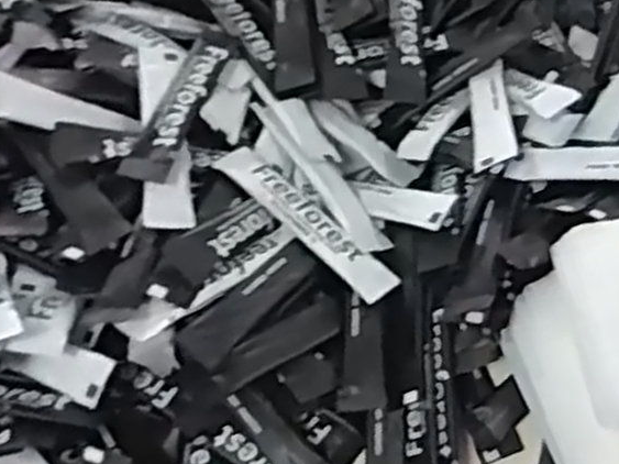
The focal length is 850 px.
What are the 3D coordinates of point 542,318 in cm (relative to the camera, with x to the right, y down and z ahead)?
(12.1, 4.5, 43.3)

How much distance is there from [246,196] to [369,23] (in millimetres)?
134

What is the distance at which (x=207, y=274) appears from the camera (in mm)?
449

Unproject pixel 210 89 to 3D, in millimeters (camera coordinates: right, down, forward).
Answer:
(-53, -79, 511)

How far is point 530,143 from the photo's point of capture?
0.485m

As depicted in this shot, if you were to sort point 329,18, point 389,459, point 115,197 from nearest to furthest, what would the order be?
point 389,459 < point 115,197 < point 329,18

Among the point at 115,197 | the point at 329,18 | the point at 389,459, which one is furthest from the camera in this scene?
the point at 329,18

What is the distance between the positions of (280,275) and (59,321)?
109 mm

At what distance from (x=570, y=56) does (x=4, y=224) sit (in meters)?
0.327

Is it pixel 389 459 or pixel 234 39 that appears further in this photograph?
pixel 234 39

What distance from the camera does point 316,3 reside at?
53.9cm

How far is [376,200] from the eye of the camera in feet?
1.627

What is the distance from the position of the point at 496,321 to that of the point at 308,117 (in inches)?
6.76

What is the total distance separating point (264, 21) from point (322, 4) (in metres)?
0.037

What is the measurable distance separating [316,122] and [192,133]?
0.236 feet

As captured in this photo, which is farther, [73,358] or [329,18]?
[329,18]

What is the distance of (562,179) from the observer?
46.1 cm

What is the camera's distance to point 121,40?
54.8cm

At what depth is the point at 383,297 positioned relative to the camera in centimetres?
46.4

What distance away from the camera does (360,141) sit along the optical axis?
1.729ft

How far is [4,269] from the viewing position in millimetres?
462

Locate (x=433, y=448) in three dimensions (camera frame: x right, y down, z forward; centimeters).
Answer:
(6.3, 11.1, 43.1)
